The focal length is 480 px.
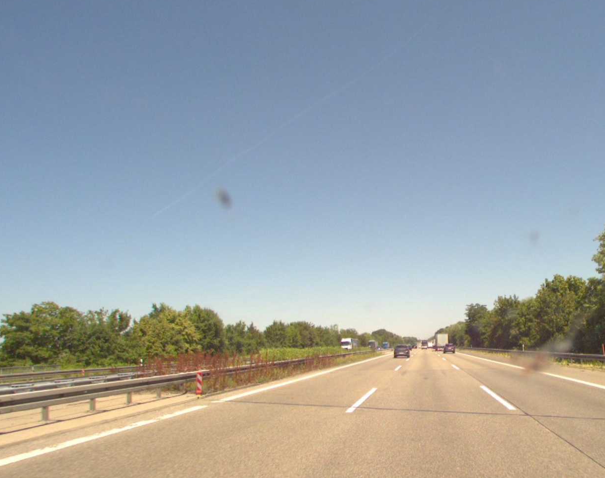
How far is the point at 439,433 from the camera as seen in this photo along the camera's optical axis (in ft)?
23.4

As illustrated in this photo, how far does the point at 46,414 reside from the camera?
1134 cm

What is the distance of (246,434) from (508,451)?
4443 mm

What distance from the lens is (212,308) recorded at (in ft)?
251

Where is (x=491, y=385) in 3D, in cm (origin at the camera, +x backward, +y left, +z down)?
(-1466, -627, 473)

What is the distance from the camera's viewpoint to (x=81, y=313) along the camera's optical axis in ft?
195

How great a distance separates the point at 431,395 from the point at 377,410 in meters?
3.11

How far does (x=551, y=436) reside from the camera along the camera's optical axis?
6.30 m

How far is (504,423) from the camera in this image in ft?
24.9

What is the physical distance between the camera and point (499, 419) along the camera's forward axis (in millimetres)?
8115

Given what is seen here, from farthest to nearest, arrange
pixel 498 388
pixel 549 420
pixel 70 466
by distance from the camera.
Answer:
pixel 498 388
pixel 549 420
pixel 70 466

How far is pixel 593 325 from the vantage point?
33734 millimetres

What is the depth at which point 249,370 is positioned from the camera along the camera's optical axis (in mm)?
18403

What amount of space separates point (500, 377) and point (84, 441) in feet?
51.1

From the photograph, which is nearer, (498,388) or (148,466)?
(148,466)

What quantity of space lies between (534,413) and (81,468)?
25.1ft

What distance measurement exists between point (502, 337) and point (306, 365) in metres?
55.1

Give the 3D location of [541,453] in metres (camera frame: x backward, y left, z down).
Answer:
(-5.36, -3.06, 2.69)

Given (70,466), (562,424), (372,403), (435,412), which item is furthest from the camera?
(372,403)

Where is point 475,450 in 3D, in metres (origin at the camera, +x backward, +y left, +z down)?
(-5.80, -2.30, 2.78)

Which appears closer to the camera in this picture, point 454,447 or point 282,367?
point 454,447

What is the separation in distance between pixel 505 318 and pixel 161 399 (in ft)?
213

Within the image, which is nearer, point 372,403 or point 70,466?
point 70,466
